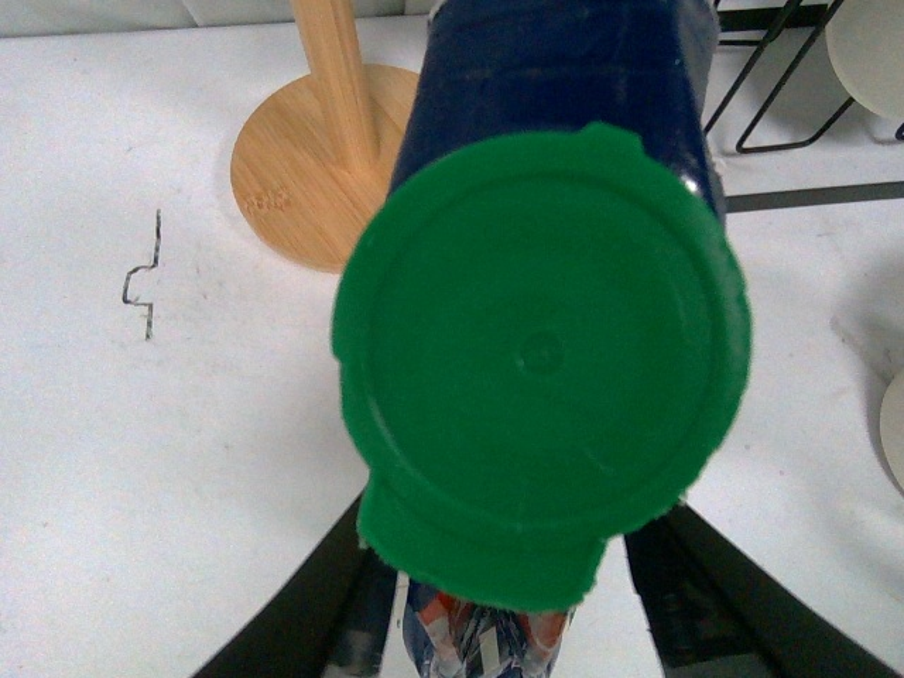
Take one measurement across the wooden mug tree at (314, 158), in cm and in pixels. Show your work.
Physical span ≈ 9.4 cm
Endpoints: (278, 250), (359, 47)
Apparent span = sqrt((359 - 278)^2 + (250 - 47)^2) = 219 px
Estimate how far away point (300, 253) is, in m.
0.257
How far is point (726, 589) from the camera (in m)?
0.069
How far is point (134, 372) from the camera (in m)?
0.251
